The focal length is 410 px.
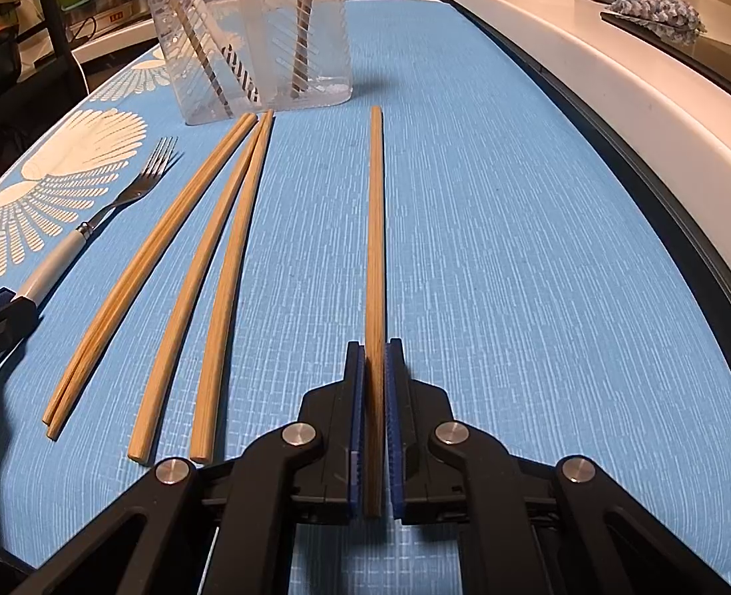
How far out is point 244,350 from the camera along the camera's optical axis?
0.14 meters

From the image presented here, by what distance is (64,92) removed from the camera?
2.069 ft

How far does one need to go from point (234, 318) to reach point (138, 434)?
57mm

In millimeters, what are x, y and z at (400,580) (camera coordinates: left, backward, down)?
(-8, -87, 74)

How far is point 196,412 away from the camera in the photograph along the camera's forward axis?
4.65 inches

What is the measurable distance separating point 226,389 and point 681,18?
607mm

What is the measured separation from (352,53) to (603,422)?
1.279 feet

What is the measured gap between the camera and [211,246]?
0.17 metres

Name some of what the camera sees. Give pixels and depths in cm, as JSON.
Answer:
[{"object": "single chopstick", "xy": [374, 234], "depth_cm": 17.2}]

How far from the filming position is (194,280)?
6.30 inches

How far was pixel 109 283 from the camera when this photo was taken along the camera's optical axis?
16.8 cm

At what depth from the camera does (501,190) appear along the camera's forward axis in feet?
0.62

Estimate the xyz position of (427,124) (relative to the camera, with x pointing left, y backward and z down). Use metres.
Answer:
(-0.039, -0.241, -0.109)

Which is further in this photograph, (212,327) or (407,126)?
(407,126)

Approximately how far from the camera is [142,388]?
127 millimetres

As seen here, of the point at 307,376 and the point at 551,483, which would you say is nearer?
the point at 551,483

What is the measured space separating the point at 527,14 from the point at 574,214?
231 millimetres

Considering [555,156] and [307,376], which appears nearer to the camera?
[307,376]
